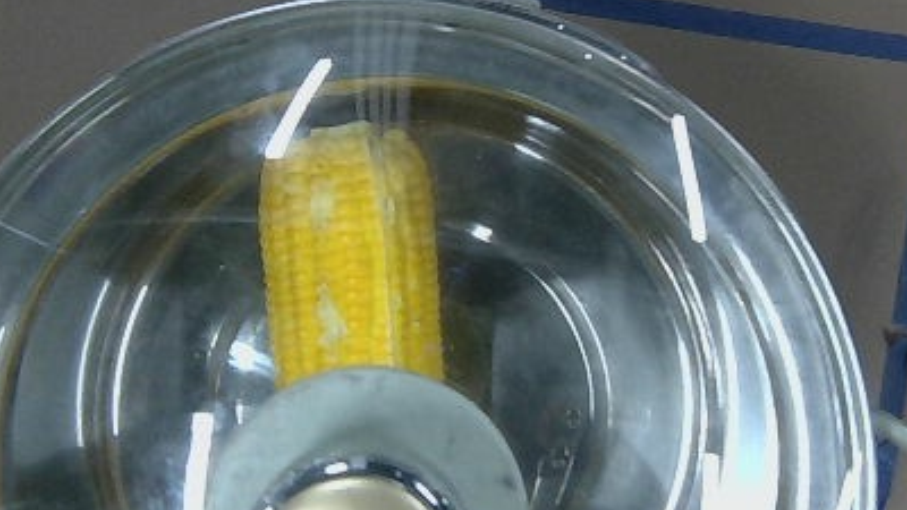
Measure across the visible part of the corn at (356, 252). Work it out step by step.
Actual span ≈ 4.8 cm
Endpoints: (264, 258), (434, 248)
Span in pixels = √((434 − 264)² + (258 − 248)²) = 170 px
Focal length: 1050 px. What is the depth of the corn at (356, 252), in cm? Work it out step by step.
Depth = focal length × actual span ÷ span in pixels = 1050 × 4.8 ÷ 170 = 29.6 cm
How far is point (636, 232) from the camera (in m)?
0.318
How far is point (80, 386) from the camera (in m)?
0.295
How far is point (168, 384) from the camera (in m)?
0.322
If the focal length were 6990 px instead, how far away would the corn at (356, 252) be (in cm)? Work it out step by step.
Depth = focal length × actual span ÷ span in pixels = 6990 × 4.8 ÷ 170 = 197.4 cm
